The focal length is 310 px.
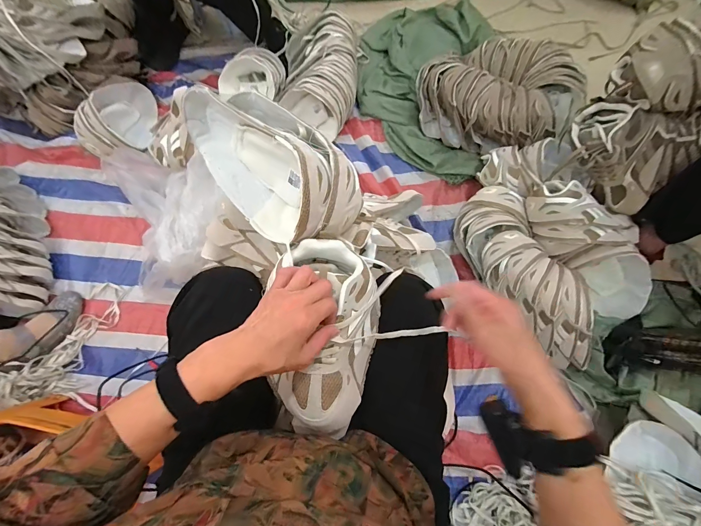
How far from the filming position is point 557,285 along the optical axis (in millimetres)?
666

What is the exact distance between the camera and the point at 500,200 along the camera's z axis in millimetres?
802

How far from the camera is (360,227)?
48.9 centimetres

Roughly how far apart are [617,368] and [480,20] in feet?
3.701

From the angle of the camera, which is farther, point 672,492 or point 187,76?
point 187,76

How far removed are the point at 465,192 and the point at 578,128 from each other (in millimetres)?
310

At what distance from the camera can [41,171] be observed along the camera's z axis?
964mm

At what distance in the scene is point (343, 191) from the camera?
1.283 feet

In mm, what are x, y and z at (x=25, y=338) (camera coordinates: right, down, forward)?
(-807, 188, 758)

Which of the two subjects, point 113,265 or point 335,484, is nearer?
point 335,484

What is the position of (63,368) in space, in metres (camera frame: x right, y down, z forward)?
(-0.747, 0.274, 0.796)

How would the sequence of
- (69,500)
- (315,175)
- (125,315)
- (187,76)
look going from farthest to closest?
(187,76)
(125,315)
(315,175)
(69,500)

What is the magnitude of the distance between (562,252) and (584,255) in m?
0.044

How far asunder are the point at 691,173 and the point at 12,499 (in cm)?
124.3

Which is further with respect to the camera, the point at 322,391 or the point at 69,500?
the point at 322,391

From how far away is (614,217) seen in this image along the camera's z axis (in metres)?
0.715

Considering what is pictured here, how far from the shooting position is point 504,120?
82.9 cm

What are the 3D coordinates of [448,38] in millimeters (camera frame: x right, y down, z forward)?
(333, -765, 1040)

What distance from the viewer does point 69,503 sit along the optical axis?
0.769 feet

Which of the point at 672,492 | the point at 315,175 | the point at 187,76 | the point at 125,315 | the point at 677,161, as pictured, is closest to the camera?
the point at 315,175

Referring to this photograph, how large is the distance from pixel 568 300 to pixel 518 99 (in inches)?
21.11

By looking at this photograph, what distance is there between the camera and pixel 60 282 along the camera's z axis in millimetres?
873

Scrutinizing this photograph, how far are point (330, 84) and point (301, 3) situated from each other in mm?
592
